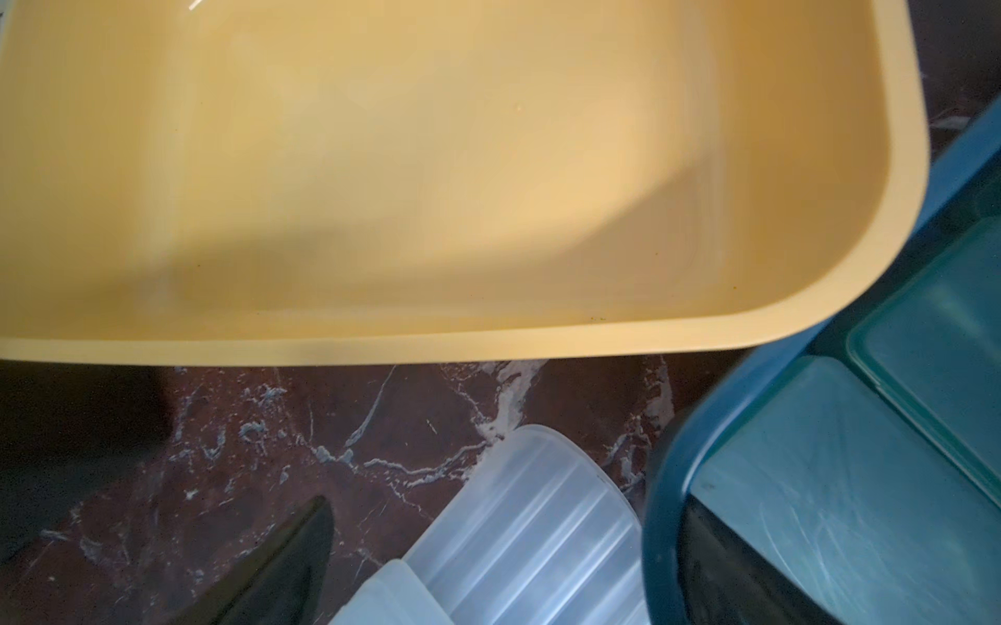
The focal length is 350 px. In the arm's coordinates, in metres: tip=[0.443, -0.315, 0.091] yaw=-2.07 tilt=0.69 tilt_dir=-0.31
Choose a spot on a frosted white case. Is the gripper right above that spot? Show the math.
Frosted white case: pixel (530, 520)
Where the gripper would land: (519, 466)
Gap right in the picture ≈ 0.004 m
Gap up in the picture ≈ -0.020 m
Picture right, in the arm's axes = (cos(yaw), sin(yaw)) = (cos(-2.07), sin(-2.07)) = (-0.479, -0.878)
Picture up, in the arm's axes = (-sin(yaw), cos(yaw)) = (0.878, -0.479)
Move = gap right · picture right + gap up · picture up = 0.004 · (-0.479, -0.878) + (-0.020) · (0.878, -0.479) = (-0.019, 0.006) m
Target = tip + move = (0.443, -0.315) + (-0.019, 0.006) = (0.424, -0.309) m
Length of the move = √((-0.019)² + 0.006²) = 0.01992 m
Lined up (within 0.02 m)? 0.01992 < 0.02, so yes
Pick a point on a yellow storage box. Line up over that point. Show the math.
Yellow storage box: pixel (432, 163)
Where the gripper would land: (519, 466)
Gap right in the picture ≈ -0.045 m
Gap up in the picture ≈ 0.142 m
Picture right, in the arm's axes = (cos(yaw), sin(yaw)) = (cos(-2.07), sin(-2.07)) = (-0.479, -0.878)
Picture up, in the arm's axes = (-sin(yaw), cos(yaw)) = (0.878, -0.479)
Move = gap right · picture right + gap up · picture up = -0.045 · (-0.479, -0.878) + 0.142 · (0.878, -0.479) = (0.146, -0.029) m
Target = tip + move = (0.443, -0.315) + (0.146, -0.029) = (0.589, -0.344) m
Length of the move = √(0.146² + (-0.029)²) = 0.149 m
Already lined up (within 0.02 m)? 0.149 ≥ 0.02, so no
